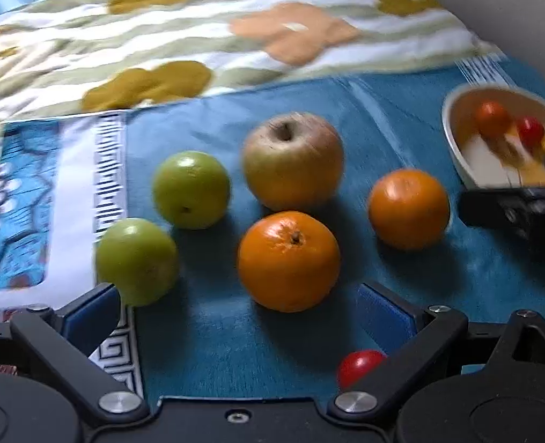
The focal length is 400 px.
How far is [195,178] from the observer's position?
0.851 ft

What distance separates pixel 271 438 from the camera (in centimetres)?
5.7

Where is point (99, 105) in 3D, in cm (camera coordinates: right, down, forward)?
(-32.6, -21.8, 68.6)

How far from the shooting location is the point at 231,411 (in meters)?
0.065

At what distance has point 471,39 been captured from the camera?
81.2 cm

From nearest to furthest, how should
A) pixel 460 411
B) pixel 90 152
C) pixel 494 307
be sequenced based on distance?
pixel 460 411 → pixel 494 307 → pixel 90 152

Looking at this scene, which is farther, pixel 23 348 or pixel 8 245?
pixel 8 245

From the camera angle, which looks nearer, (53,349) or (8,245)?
(53,349)

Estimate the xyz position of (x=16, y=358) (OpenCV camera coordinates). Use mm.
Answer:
(-64, 36, 82)

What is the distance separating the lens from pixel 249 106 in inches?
14.82

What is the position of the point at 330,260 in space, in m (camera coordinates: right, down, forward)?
(0.034, 0.023, 0.232)

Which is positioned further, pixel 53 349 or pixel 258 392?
pixel 258 392

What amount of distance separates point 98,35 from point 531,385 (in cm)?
105.2

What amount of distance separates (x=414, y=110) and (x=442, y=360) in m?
0.350

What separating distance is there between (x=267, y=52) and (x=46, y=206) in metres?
0.625

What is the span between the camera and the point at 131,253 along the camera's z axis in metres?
0.222

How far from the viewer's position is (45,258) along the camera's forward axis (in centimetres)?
26.4

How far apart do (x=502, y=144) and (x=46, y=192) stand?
1.417 ft

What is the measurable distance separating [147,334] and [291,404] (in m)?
0.194

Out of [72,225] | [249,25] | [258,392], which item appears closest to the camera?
[258,392]

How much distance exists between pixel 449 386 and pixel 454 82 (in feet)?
1.465

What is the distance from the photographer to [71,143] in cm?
34.0

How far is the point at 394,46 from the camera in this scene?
827mm
